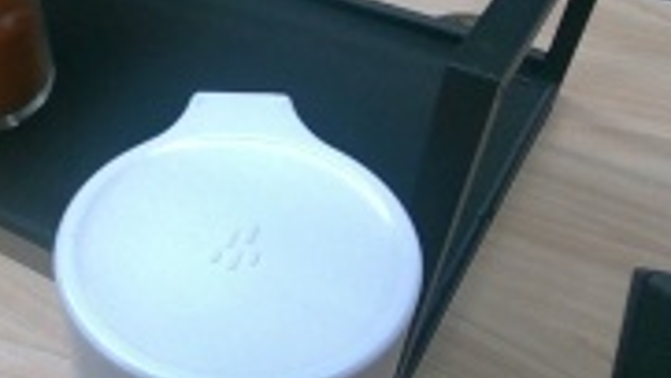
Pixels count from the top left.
(1) Compared with the spot at pixel (x=650, y=220), is the spot at pixel (x=257, y=290) farther from the camera?
Solution: no
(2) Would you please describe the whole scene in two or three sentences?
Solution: A white, round-topped container with a tab on its lid and a small raised pattern in the middle stands in the foreground. Behind it is a dark tray with a raised handle, with part of a clear container holding something reddish-brown at the upper left. Everything rests on a light surface with a wood-grain look, and part of another dark object shows at the right edge.
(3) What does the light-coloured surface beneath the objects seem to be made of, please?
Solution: Wood or wood-look laminate
(4) Can you tell me whether the spot at pixel (x=109, y=242) or the spot at pixel (x=535, y=350) is closer to the camera?
Solution: the spot at pixel (x=109, y=242)
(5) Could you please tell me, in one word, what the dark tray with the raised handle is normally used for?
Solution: Carrying
(6) Which of the spot at pixel (x=309, y=205) and the spot at pixel (x=650, y=113) is the camera farther from?
Solution: the spot at pixel (x=650, y=113)
(7) Depth reading at the jar at (x=235, y=372) in inches?
Solution: 4.7 inches
